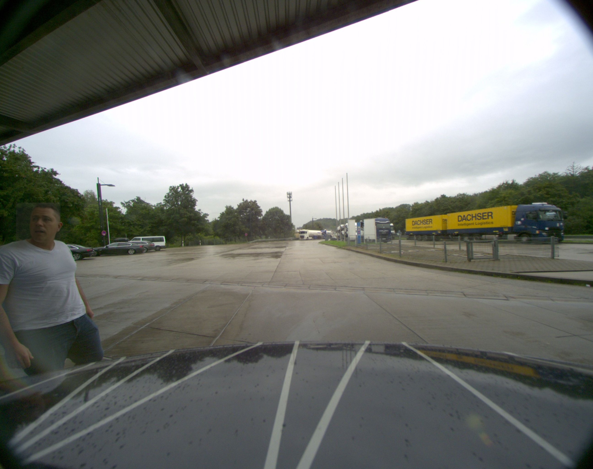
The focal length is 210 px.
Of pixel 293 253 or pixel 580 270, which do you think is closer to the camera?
pixel 580 270

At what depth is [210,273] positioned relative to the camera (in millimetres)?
9422

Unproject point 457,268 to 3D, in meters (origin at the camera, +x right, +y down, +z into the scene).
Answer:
(6.21, 1.25, 8.10)

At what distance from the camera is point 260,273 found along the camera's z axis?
9215 millimetres

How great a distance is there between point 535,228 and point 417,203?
136 ft

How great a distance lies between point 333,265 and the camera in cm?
1108

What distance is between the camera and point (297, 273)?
9.08 m

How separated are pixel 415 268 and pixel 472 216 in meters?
23.6

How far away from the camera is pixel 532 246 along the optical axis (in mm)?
8643

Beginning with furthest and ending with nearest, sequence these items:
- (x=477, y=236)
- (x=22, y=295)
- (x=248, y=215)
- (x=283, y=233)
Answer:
1. (x=283, y=233)
2. (x=248, y=215)
3. (x=477, y=236)
4. (x=22, y=295)

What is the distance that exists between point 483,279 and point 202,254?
2095 centimetres

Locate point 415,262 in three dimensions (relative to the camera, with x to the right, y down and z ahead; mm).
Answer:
(5761, 1231, 10153)

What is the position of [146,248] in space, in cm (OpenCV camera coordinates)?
(-1845, 137, 2541)

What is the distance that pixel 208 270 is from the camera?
10.3m

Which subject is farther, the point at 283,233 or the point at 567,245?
the point at 283,233

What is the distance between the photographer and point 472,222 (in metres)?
25.8

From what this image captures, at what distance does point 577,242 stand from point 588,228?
20.9 metres

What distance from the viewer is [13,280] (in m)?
1.37

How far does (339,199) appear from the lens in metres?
33.8

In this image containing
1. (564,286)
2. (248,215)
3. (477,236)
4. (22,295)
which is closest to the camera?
(22,295)

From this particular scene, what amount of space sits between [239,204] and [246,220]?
568 cm

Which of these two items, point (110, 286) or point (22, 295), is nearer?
point (22, 295)

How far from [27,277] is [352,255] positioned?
1510 centimetres
